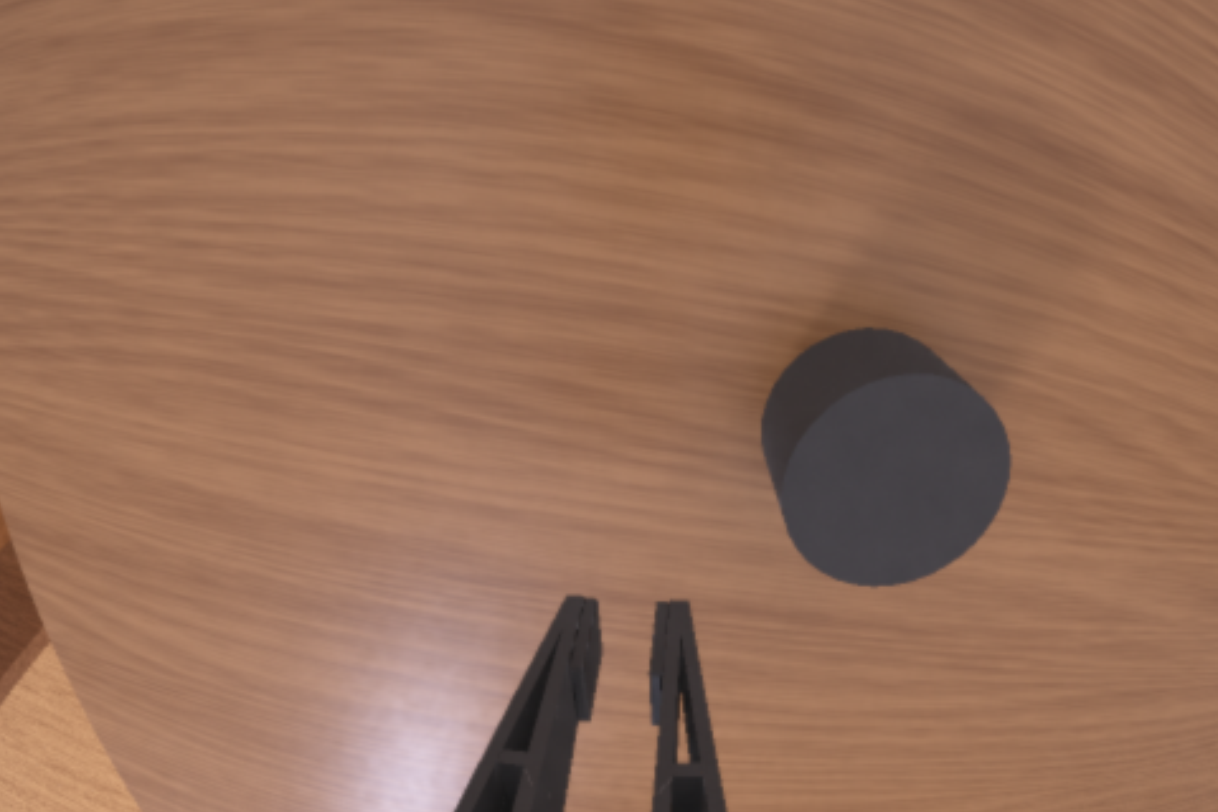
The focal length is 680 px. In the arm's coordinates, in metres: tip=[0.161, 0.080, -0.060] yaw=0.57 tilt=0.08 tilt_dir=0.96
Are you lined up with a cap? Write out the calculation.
Cap: at (881, 458)
Where the gripper would land: (634, 496)
Gap right in the image ≈ 0.038 m
Gap up in the image ≈ 0.020 m
Image right, in the arm's axes = (cos(yaw), sin(yaw)) = (cos(0.57), sin(0.57)) = (0.842, 0.540)
Image up, in the arm's axes = (-sin(yaw), cos(yaw)) = (-0.540, 0.842)
Move = gap right · image right + gap up · image up = 0.038 · (0.842, 0.540) + 0.020 · (-0.540, 0.842) = (0.021, 0.037) m
Goal = tip + move = (0.161, 0.080) + (0.021, 0.037) = (0.182, 0.117) m
Length of the move = √(0.021² + 0.037²) = 0.043 m
Lined up (within 0.02 m)? 0.043 ≥ 0.02, so no
